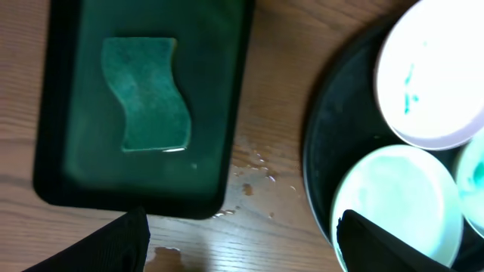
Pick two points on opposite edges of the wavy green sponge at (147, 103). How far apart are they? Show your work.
True span ≈ 11.5 cm
Endpoints: (135, 37), (156, 150)
Span in pixels = √((156 - 135)² + (150 - 37)²) = 115 px
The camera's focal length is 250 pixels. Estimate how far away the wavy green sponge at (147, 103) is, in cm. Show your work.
Depth = focal length × true span / span in pixels = 250 × 11.5 / 115 = 25.0 cm
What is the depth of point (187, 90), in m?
0.281
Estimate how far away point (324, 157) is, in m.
0.304
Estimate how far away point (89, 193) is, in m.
0.276
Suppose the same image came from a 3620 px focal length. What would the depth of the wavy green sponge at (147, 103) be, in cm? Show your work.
Depth = focal length × true span / span in pixels = 3620 × 11.5 / 115 = 362.0 cm
